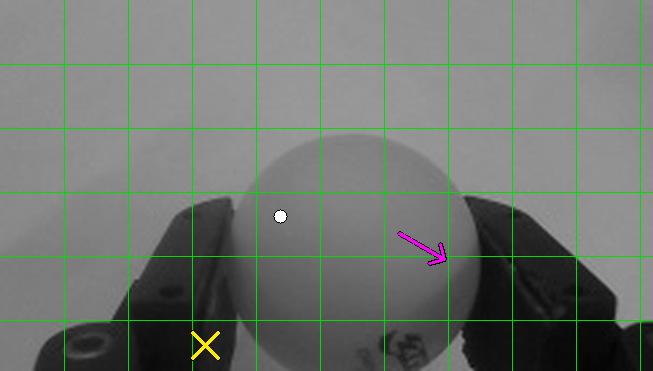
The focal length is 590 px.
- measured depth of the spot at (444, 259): 7 cm
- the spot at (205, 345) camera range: 7 cm
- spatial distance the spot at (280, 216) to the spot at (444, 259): 2 cm
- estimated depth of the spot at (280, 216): 7 cm
